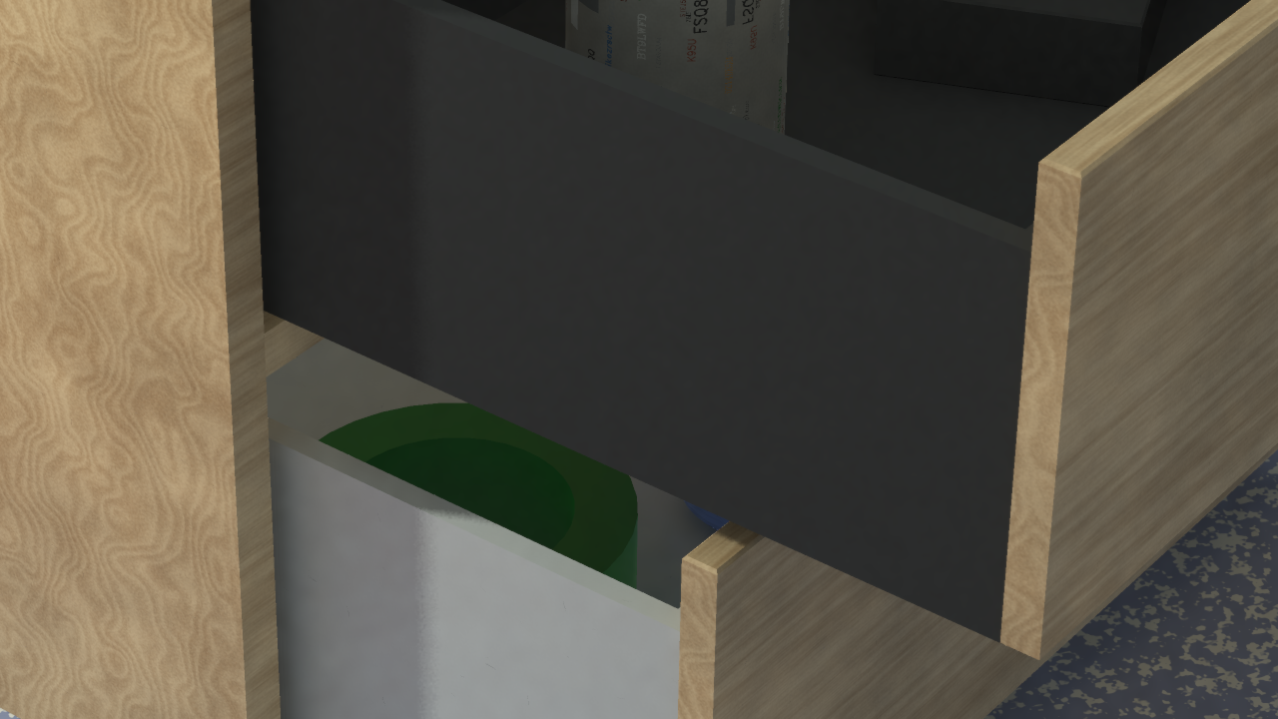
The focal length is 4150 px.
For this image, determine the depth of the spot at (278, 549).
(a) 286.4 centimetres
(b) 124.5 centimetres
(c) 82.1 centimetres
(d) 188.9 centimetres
b

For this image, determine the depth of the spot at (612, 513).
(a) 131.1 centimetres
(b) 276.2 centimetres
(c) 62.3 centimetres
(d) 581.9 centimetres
a

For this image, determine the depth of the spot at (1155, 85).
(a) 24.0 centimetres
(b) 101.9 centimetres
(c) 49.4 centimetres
b

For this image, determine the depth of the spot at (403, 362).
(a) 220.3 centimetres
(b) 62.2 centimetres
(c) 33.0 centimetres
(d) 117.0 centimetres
d

